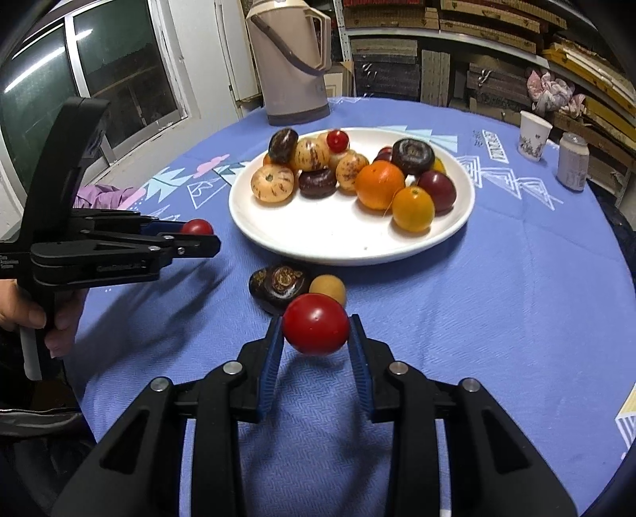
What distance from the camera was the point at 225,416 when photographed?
0.055 meters

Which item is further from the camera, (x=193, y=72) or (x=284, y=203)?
(x=193, y=72)

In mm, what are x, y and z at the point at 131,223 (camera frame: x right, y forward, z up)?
(-152, 160, 32)

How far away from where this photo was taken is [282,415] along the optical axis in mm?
126

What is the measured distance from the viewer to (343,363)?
0.474 feet

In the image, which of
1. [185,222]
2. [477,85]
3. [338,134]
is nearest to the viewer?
[185,222]

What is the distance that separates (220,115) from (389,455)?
5.585 feet

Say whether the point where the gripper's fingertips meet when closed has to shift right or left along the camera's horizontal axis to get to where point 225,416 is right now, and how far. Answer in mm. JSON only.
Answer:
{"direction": "left", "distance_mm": 26}

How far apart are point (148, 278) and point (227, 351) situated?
7.9cm

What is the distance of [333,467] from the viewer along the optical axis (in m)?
0.100

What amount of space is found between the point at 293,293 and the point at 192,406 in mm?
109

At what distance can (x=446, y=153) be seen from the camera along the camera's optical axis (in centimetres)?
24.2

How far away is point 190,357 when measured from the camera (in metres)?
0.159

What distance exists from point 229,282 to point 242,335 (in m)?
0.056

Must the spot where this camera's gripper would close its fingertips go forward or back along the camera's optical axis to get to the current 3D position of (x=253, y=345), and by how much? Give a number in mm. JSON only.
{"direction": "back", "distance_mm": 33}

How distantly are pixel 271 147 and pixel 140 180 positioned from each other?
4.025 feet

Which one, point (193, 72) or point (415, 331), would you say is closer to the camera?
point (415, 331)

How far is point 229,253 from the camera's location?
0.229m

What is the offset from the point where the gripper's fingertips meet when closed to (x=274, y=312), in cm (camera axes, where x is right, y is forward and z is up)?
(-3.0, 4.1, 0.0)

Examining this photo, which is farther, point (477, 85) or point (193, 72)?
point (193, 72)

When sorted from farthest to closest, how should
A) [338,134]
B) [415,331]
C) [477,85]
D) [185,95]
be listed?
[185,95] → [477,85] → [338,134] → [415,331]

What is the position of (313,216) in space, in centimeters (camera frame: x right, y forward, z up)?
(-0.1, 23.7, 4.5)

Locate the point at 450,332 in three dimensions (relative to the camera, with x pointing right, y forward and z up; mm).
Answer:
(93, 144, -48)

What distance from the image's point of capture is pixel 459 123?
412 mm

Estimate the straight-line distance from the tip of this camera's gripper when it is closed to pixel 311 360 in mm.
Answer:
34

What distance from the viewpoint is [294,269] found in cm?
17.8

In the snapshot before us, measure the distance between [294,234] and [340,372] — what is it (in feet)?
0.425
